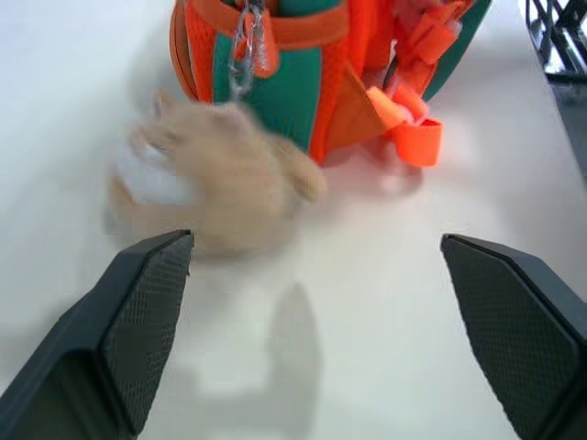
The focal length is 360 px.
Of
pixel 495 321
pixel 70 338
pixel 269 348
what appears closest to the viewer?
pixel 70 338

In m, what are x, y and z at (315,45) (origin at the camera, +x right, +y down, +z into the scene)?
(0.010, -0.080, 0.163)

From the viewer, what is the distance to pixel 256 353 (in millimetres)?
188

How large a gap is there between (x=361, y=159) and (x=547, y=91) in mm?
223

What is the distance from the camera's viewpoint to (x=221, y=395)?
17.5cm

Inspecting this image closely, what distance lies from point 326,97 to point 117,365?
0.159m

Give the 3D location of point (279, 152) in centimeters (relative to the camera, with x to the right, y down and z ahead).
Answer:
(-0.7, -3.5, 18.3)

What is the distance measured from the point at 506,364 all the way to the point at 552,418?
0.043 feet

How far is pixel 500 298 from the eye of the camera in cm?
7.7

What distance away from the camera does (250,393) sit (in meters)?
0.177

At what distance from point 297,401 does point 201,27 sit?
0.188 metres

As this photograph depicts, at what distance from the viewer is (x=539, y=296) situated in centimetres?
6.7

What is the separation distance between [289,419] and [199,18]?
0.645 feet

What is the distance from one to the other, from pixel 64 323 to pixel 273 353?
0.140 metres

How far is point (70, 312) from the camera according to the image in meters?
0.068

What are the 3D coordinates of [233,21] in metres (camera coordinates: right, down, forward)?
(-0.027, -0.090, 0.162)

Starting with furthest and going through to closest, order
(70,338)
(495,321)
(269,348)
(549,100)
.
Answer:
(549,100) > (269,348) > (495,321) > (70,338)

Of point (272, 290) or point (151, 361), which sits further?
point (272, 290)

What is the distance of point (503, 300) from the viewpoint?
7.6 centimetres

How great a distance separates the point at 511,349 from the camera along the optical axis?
7.4cm

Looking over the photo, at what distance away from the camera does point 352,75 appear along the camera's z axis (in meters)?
0.183

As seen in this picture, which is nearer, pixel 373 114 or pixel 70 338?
pixel 70 338

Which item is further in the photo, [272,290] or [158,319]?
[272,290]
